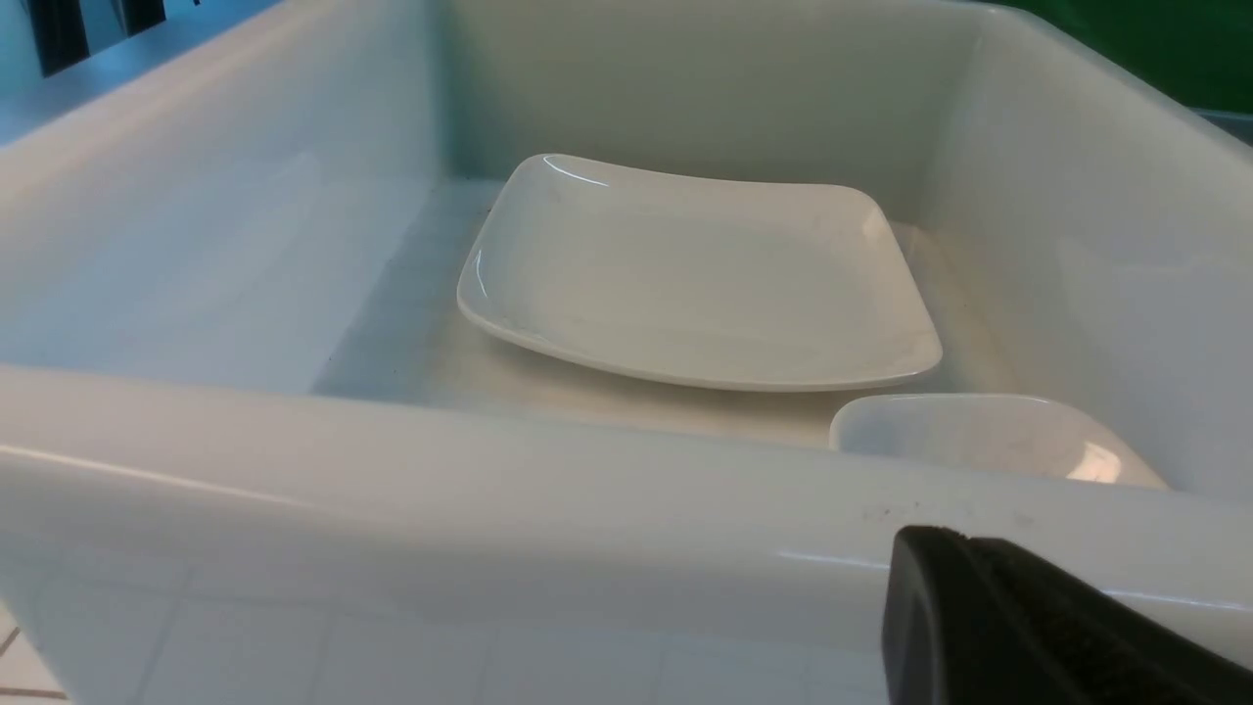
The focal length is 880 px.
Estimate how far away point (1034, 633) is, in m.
0.088
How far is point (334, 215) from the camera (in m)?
0.398
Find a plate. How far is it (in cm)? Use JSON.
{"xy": [680, 280], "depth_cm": 46.8}
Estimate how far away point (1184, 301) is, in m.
0.320
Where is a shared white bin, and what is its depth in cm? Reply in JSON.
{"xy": [267, 535], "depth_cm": 12.0}
